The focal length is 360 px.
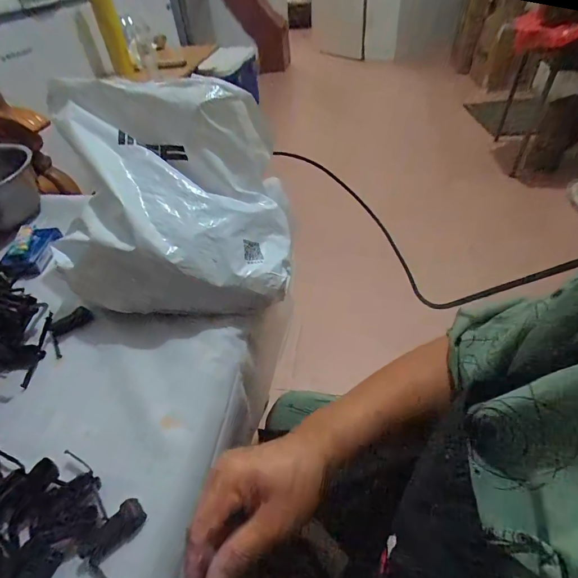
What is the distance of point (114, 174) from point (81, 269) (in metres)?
0.119

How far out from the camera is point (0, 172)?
626 millimetres

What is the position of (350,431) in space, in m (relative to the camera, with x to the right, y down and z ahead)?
(0.049, 0.114, 0.283)

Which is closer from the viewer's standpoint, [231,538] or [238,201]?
[231,538]

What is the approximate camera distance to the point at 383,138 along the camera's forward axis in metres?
0.497

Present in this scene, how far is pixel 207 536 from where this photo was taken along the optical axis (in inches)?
8.90

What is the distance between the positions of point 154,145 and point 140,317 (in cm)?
23.2

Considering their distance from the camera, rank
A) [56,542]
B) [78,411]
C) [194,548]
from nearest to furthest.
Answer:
[194,548], [56,542], [78,411]

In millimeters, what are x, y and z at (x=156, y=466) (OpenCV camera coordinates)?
(-123, 165, 330)

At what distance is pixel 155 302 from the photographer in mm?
423

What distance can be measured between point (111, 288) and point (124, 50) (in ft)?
5.972

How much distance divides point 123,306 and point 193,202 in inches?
5.95

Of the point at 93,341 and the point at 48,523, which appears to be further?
the point at 93,341

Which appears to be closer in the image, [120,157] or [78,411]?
[78,411]

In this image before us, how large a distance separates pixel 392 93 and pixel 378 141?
14.0 cm

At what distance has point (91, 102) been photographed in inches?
18.40

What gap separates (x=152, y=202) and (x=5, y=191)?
1.349ft

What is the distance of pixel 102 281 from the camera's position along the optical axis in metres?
0.421

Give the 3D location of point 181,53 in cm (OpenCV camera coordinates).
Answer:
(-68.6, -149.9, 226.5)

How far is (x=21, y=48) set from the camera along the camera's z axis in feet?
4.864

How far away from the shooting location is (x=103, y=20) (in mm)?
1633

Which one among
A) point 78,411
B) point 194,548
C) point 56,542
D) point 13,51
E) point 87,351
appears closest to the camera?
point 194,548

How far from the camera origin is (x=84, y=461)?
12.97 inches
